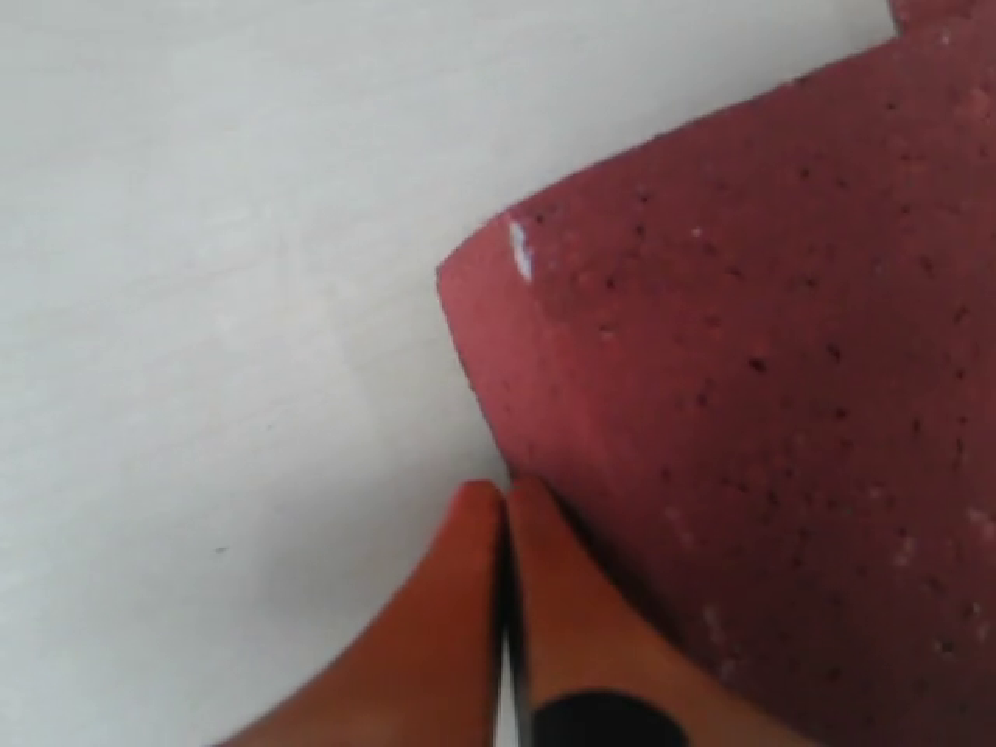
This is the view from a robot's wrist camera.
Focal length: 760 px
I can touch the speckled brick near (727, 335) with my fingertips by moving 2.8 cm right, 3.7 cm up and 0.8 cm back.
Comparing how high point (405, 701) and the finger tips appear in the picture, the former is lower.
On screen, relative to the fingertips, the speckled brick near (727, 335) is higher.
